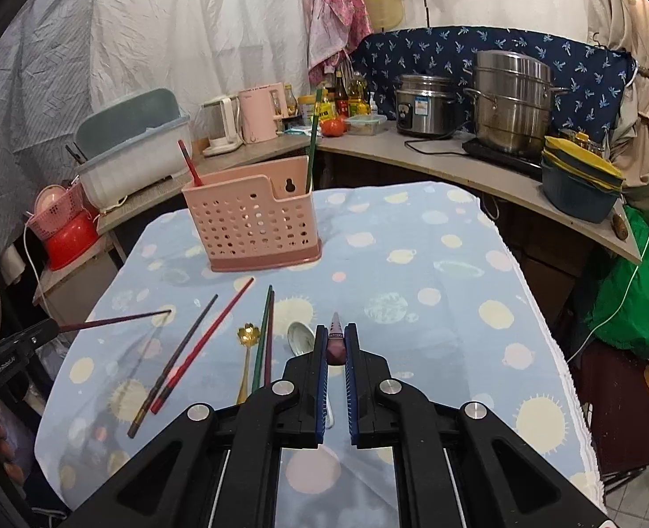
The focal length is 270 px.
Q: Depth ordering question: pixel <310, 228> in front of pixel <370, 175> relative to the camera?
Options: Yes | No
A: Yes
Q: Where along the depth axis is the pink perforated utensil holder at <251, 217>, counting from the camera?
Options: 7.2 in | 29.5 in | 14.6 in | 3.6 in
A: 14.6 in
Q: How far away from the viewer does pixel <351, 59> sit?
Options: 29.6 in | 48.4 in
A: 48.4 in
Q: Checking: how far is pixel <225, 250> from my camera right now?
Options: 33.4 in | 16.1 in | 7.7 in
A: 16.1 in
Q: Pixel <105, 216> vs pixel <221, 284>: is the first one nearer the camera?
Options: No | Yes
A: No
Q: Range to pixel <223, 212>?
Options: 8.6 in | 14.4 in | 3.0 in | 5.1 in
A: 14.4 in
